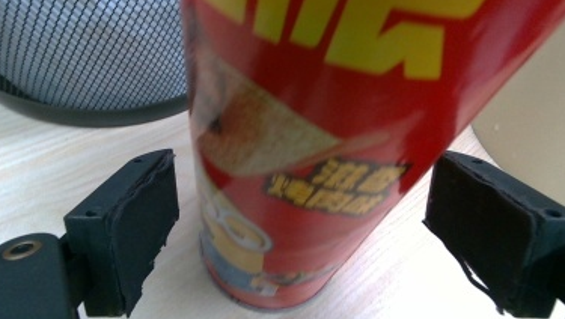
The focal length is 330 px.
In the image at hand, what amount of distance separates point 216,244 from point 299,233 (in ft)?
0.131

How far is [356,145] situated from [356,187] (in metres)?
0.019

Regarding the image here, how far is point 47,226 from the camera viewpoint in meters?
0.153

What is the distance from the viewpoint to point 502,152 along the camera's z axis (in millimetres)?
215

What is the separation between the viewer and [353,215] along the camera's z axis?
75mm

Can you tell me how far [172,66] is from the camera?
175mm

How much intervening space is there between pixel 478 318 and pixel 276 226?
13.5cm

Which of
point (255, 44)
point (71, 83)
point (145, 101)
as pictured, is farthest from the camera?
point (145, 101)

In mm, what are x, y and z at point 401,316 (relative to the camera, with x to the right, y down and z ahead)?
(55, 73, 153)

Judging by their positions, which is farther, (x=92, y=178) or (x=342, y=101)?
(x=92, y=178)

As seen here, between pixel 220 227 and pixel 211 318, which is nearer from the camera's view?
pixel 220 227

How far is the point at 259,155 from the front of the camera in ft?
0.197

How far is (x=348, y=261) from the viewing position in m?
0.165

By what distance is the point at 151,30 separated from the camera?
151 mm

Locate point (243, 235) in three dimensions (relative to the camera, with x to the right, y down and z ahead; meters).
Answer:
(-0.011, 0.021, 0.089)

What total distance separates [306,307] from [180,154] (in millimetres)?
107

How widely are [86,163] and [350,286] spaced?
0.500 ft

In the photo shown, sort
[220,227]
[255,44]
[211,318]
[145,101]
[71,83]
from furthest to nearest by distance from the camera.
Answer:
[145,101]
[71,83]
[211,318]
[220,227]
[255,44]

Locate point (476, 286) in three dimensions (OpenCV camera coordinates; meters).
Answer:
(0.097, 0.064, 0.166)

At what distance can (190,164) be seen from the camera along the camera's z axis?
0.606 feet

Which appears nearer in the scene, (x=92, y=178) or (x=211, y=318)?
(x=211, y=318)

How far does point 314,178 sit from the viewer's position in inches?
2.51

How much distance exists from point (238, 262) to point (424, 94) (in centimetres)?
8.0
